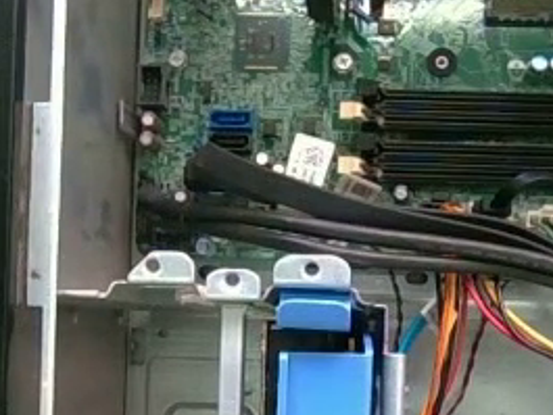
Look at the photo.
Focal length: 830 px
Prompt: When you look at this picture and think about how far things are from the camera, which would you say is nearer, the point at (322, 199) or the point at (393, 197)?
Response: The point at (322, 199).

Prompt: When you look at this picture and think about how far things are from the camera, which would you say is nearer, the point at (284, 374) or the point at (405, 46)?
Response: The point at (284, 374).

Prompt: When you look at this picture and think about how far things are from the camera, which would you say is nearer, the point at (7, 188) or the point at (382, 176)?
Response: The point at (7, 188).

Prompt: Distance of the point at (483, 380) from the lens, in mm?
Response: About 336 mm.

